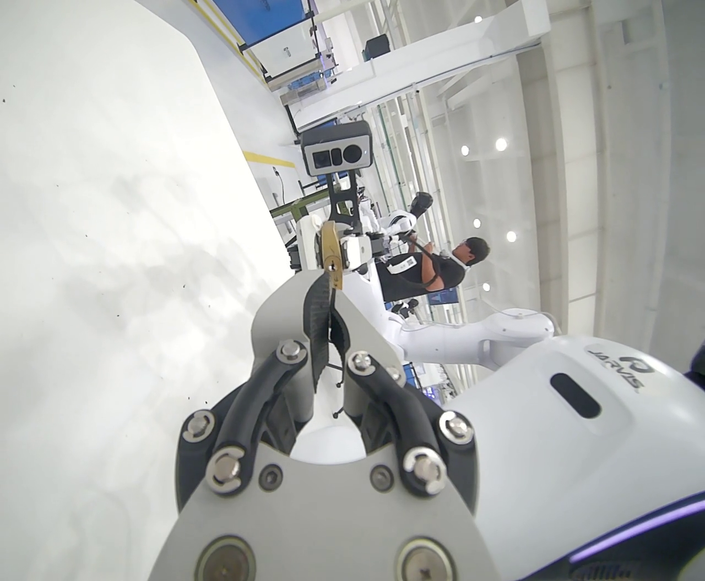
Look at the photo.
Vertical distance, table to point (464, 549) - 22.2 centimeters
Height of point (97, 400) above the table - 0.0 centimeters
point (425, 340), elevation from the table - 28.1 centimeters
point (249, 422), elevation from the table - 17.7 centimeters
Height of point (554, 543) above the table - 31.4 centimeters
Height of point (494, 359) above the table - 39.8 centimeters
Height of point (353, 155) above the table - 23.4 centimeters
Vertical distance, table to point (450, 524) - 22.1 centimeters
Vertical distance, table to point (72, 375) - 0.0 centimeters
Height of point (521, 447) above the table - 32.1 centimeters
